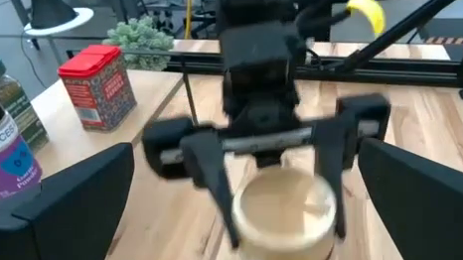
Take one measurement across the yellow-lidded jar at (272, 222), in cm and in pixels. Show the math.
Actual size ≈ 5.3 cm
Edges: (234, 222), (334, 222)
Apparent size = 334 - 234 = 100 px
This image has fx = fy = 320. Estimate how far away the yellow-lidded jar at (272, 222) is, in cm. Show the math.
Distance = focal length · actual size / apparent size = 320 · 5.3 / 100 = 17.0 cm
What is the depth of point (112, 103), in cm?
36.6
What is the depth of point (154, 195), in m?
0.476
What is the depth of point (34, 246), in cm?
6.1
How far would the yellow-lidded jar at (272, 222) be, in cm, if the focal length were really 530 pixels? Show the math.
Distance = focal length · actual size / apparent size = 530 · 5.3 / 100 = 28.1 cm
